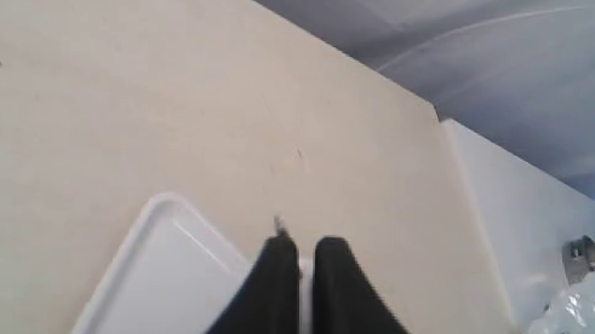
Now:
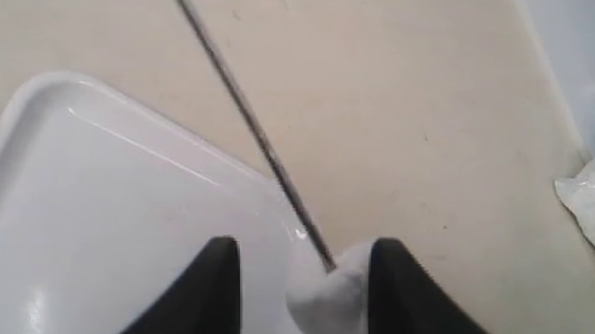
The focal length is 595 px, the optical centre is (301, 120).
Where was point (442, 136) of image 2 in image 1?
[407, 291]
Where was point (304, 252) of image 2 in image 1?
out of view
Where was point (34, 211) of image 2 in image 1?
[146, 287]
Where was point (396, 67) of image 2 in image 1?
[378, 229]
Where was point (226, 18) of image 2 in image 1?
[267, 172]
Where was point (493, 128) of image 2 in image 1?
[446, 293]
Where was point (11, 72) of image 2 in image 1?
[142, 189]
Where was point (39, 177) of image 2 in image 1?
[150, 264]
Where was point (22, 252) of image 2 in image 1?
[136, 314]
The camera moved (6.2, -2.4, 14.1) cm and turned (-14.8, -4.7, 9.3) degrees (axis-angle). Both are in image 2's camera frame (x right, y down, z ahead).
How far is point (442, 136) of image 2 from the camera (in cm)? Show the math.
Same point in image 1: (407, 291)
Lens distortion: small
Without the rotation = (407, 291) rotated by (14.8, 4.7, -9.3) degrees = (467, 112)
Parallax in x = 467 − 442 = 25 px
Pixels from centre = 467 − 301 = 166 px
Depth = (focal length × move right − pixels from centre × move ahead) ÷ parallax = (595 × 6.2 − 166 × 14.1) ÷ 25 = (3689 − 2340.6) ÷ 25 = 1348.4 ÷ 25 = 53.9 cm
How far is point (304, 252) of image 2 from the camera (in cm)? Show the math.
Same point in image 1: out of view, so can't triangulate
Depth ≈ 35.9 cm
